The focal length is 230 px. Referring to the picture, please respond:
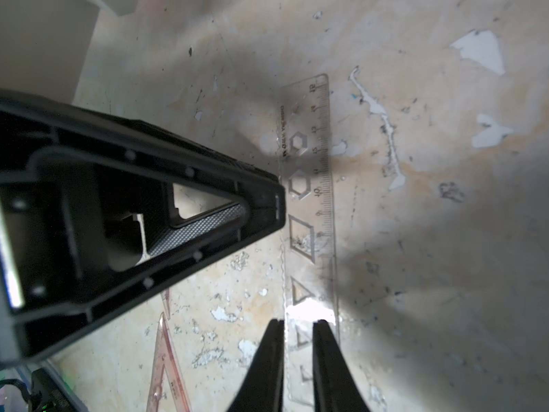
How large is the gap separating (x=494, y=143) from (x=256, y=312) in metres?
0.138

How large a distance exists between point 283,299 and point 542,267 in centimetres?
10.9

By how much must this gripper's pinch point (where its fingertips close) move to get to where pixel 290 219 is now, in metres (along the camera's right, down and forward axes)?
(0.001, -0.042, 0.031)

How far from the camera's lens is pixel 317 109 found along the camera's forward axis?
0.381 feet

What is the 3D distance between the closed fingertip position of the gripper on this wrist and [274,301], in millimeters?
40

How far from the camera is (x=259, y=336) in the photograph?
142 mm

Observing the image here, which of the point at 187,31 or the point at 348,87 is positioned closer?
the point at 348,87

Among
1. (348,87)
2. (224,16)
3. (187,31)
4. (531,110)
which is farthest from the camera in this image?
(187,31)

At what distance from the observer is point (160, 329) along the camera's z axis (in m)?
0.203

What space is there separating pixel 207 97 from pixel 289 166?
83 millimetres

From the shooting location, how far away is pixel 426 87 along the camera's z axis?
88 mm

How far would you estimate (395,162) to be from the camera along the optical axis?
0.096 m

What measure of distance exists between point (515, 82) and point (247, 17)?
0.140 meters

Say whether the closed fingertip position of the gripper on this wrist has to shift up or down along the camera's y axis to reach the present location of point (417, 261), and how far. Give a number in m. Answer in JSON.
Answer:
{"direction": "up", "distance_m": 0.027}

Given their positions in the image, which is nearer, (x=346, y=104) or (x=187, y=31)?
(x=346, y=104)

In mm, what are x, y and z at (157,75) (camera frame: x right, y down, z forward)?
(-96, -102, 199)

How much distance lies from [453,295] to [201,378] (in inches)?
6.81

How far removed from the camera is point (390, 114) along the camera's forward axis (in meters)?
0.096

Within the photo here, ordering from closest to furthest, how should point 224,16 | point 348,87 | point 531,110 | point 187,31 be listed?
point 531,110 < point 348,87 < point 224,16 < point 187,31

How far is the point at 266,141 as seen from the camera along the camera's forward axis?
135 millimetres

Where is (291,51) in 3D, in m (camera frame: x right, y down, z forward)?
(0.010, -0.079, 0.124)

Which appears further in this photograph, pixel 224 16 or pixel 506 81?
pixel 224 16

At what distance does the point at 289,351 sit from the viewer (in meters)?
0.130

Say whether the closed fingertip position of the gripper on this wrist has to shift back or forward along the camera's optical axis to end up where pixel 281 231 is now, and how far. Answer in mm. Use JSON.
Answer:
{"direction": "forward", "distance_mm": 35}

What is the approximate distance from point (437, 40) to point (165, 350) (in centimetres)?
25.8

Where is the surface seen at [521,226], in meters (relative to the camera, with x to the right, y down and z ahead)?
(0.087, 0.007, 0.074)

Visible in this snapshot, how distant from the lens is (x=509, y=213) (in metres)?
0.075
